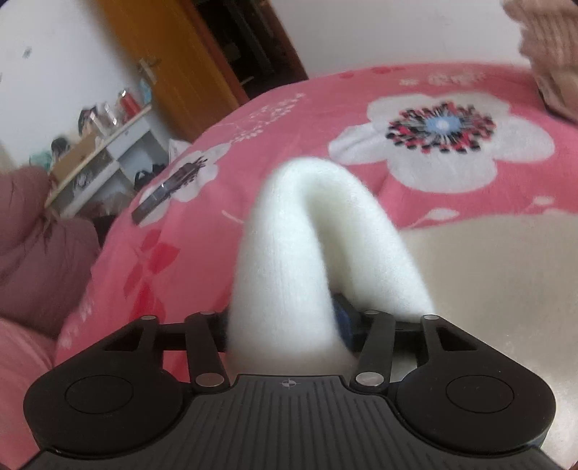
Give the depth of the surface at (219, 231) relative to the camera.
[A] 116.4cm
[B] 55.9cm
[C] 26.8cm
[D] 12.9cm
C
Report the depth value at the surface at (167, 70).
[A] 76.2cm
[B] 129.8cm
B
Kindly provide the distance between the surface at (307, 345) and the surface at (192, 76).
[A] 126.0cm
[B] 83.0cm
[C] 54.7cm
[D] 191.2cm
D
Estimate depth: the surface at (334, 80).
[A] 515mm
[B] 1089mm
A
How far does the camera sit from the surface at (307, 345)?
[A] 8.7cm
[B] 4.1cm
A
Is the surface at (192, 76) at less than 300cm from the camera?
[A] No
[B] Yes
B
